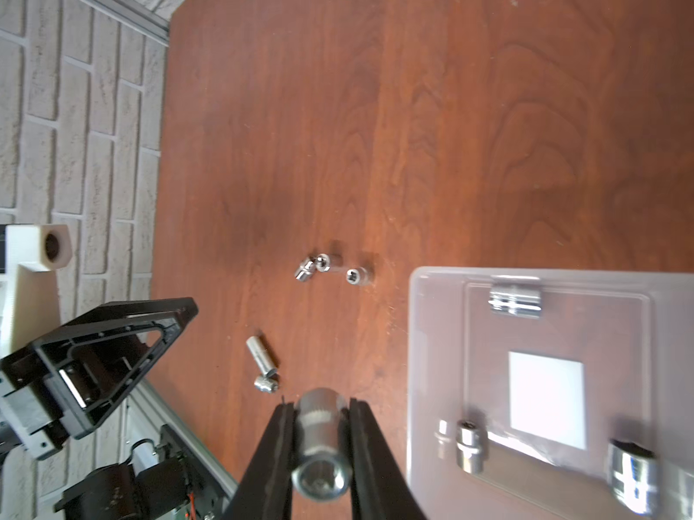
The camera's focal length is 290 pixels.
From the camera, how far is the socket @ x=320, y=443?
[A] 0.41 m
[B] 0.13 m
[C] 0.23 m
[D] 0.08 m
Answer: [D] 0.08 m
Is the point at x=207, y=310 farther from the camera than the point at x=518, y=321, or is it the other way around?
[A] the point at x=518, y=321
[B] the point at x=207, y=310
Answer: [B] the point at x=207, y=310
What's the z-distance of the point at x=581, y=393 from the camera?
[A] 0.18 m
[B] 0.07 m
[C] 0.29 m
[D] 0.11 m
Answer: [A] 0.18 m
